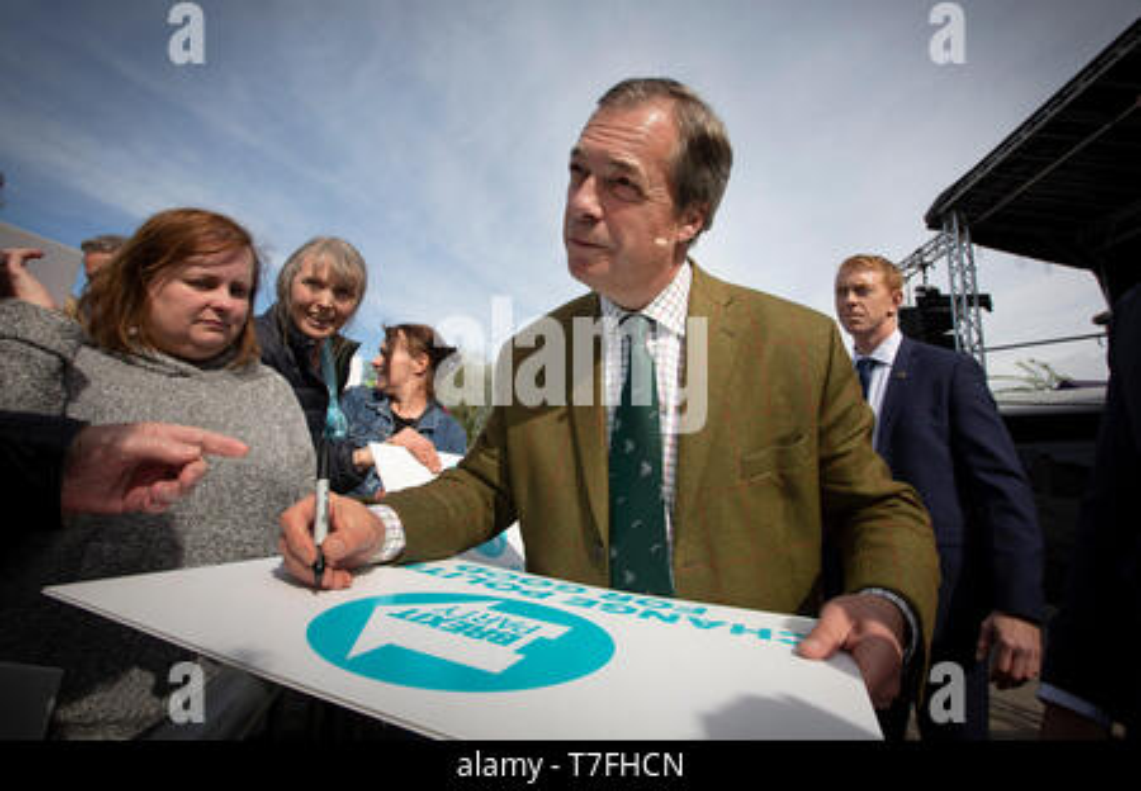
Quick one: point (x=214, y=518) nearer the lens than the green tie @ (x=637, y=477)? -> no
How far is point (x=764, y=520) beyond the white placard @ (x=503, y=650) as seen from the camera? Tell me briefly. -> From the viewpoint, point (x=764, y=520) is farther than the white placard @ (x=503, y=650) by approximately 8.4 inches.
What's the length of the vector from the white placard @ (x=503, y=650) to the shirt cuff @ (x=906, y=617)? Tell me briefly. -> The distance from the white placard @ (x=503, y=650) to the shirt cuff @ (x=906, y=617) is 14.2 inches.
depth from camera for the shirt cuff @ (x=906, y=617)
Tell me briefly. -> Measured from the camera, the shirt cuff @ (x=906, y=617) is 21.9 inches away.
